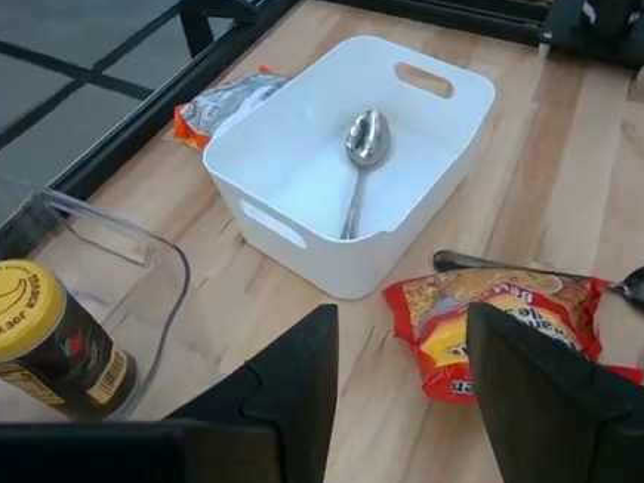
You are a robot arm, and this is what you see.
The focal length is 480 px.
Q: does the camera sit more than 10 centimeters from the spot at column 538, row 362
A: no
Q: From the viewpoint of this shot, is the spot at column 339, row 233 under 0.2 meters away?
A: no
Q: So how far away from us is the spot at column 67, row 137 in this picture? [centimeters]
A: 182.7 centimeters
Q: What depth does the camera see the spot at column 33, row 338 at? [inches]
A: 9.0 inches
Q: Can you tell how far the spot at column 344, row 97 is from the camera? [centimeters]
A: 42.8 centimeters
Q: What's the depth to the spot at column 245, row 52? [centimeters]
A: 54.7 centimeters
